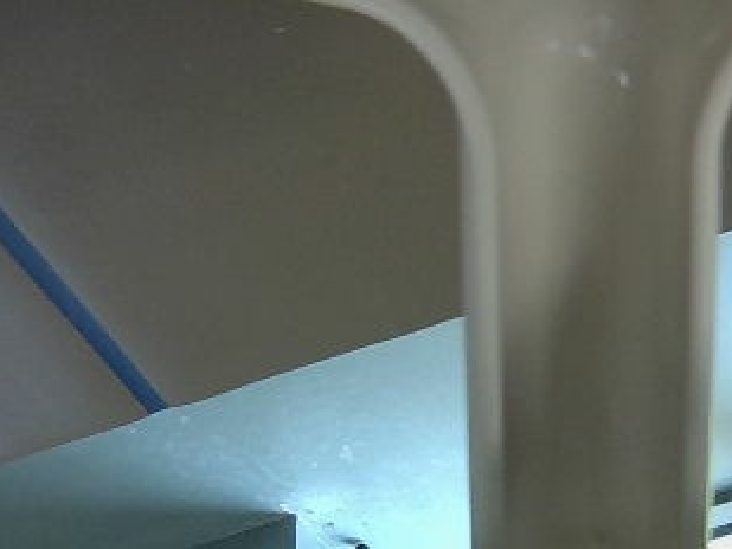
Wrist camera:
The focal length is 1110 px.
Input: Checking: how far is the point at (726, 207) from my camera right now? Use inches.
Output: 17.1 in
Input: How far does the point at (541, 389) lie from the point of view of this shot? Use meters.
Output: 0.136 m
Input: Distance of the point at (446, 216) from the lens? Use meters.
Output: 0.430 m
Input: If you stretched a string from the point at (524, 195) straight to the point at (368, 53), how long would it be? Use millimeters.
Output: 257 mm
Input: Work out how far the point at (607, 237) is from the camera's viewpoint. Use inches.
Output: 5.2 in
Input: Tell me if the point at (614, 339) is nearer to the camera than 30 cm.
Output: yes
